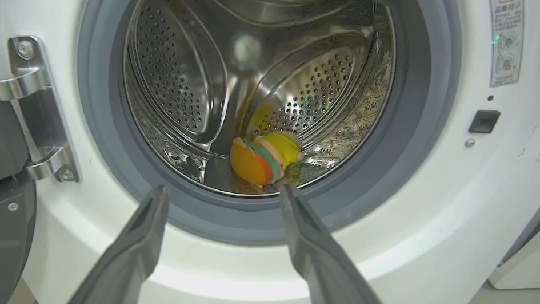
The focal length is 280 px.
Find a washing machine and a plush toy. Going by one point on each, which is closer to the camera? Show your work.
Washing machine: pixel (68, 91), depth ≈ 25.5 cm
Plush toy: pixel (261, 157), depth ≈ 59.0 cm
Compare the depths: 25.5 < 59.0
Closer: washing machine
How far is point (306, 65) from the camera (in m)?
0.616
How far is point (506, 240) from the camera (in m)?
0.311
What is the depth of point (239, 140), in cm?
64.6
